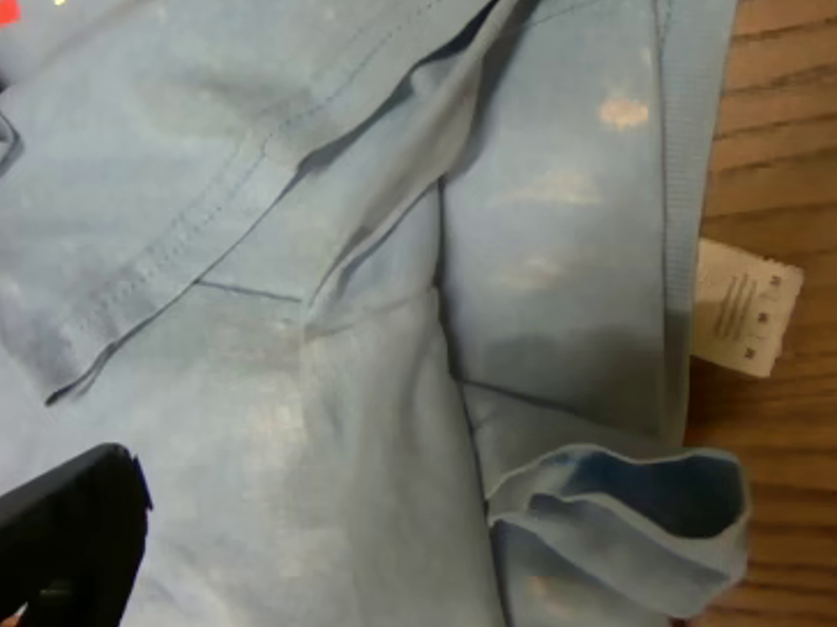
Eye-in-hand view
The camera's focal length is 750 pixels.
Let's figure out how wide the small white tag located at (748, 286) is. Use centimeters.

2.1 centimeters

